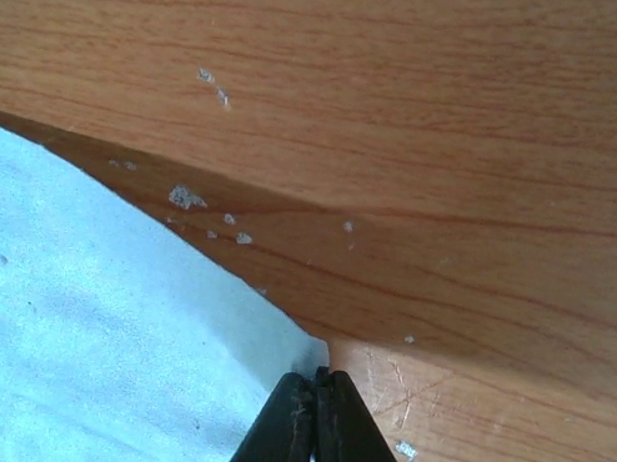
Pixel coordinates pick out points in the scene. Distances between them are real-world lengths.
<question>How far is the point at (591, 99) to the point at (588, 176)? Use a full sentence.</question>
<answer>Going straight from the point at (591, 99) to the point at (588, 176) covers 1.5 cm.</answer>
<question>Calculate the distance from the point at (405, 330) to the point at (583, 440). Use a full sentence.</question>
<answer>From the point at (405, 330) to the point at (583, 440) it is 4.5 cm.</answer>
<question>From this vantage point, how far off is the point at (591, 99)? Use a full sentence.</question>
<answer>The camera sees the point at (591, 99) at a depth of 9.0 cm.</answer>
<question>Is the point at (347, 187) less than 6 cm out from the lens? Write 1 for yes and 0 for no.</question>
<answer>0</answer>
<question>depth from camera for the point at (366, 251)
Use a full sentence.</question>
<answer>Along the camera's viewing axis, the point at (366, 251) is 10.6 cm out.</answer>
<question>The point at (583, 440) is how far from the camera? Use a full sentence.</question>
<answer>The distance from the camera to the point at (583, 440) is 10.6 cm.</answer>
